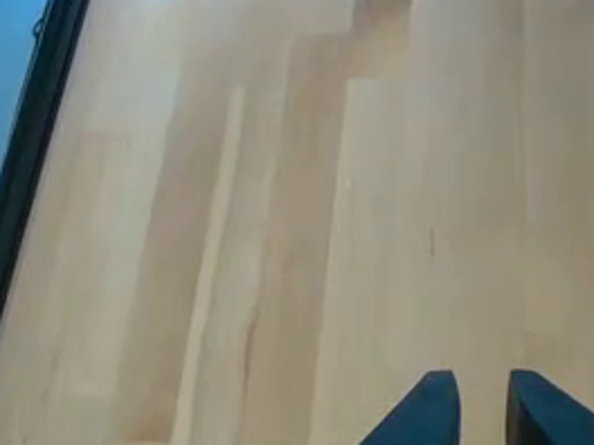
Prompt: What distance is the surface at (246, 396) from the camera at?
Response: 49.9 centimeters

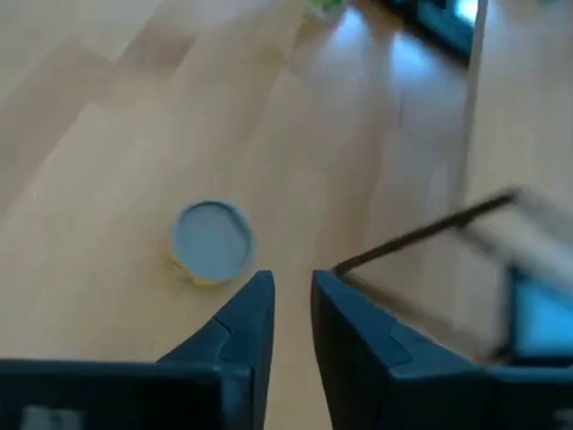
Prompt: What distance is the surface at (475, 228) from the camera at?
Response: 23.7 centimeters

